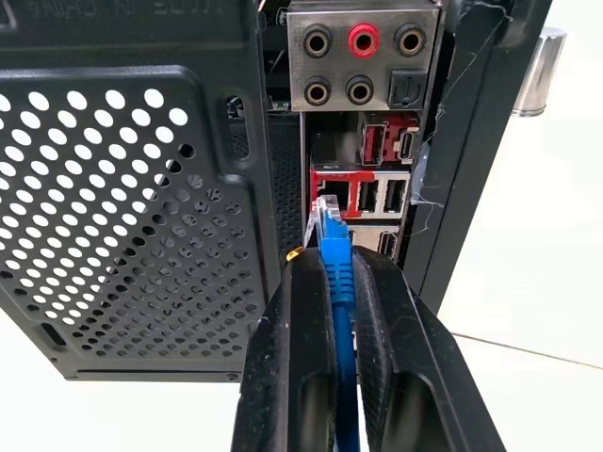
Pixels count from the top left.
Q1. i need the depth for the point at column 30, row 52
A1. Estimated at 9.6 centimetres.

Q2. Does the port at column 340, row 191 appear closer to the camera than the point at column 155, row 375 in this picture? Yes or no?
A2. yes

Q3. Which one is closer up, the point at column 459, row 251 or the point at column 412, row 93?
A3. That's the point at column 412, row 93.

Q4. how far away is the point at column 442, row 150 from the camera in this shot
A4. Its depth is about 11.3 centimetres.

Q5. Say the depth of the point at column 364, row 220.
A5. It's about 13.3 centimetres away.

Q6. depth of the point at column 298, row 332
A6. About 6.3 centimetres from the camera.

Q7. Judging from the image, how far is the port at column 340, row 191 from the point at column 442, row 150?
A7. Roughly 3.4 centimetres.

